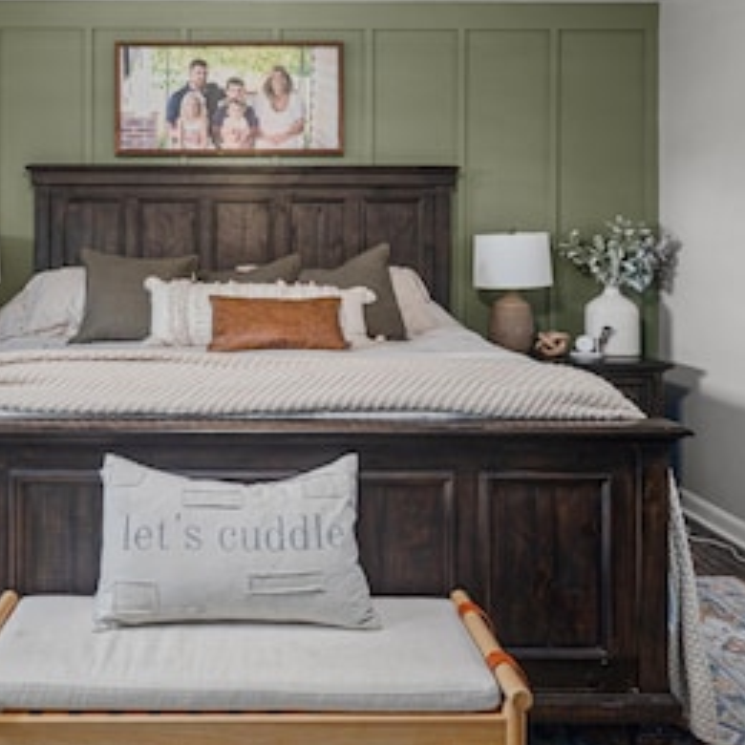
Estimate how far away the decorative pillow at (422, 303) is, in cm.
426.6
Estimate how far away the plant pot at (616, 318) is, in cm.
434.0
